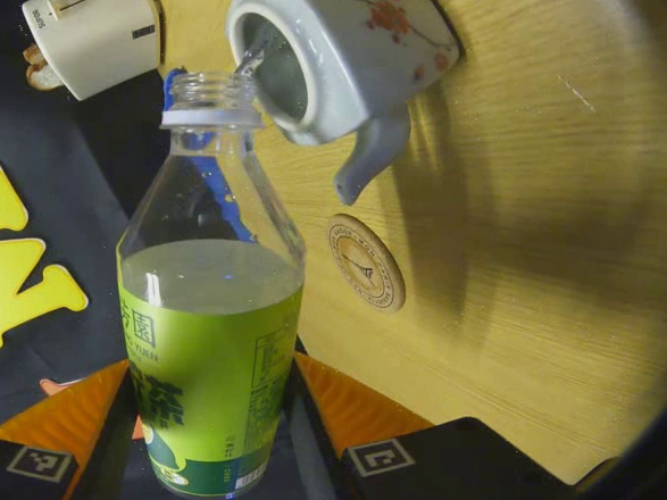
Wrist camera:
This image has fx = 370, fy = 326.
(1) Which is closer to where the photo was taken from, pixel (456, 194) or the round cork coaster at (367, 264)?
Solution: Pixel (456, 194) is closer.
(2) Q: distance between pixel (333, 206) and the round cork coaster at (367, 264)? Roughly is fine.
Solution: Roughly 6 cm.
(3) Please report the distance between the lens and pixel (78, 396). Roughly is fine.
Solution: 9 cm from the camera.
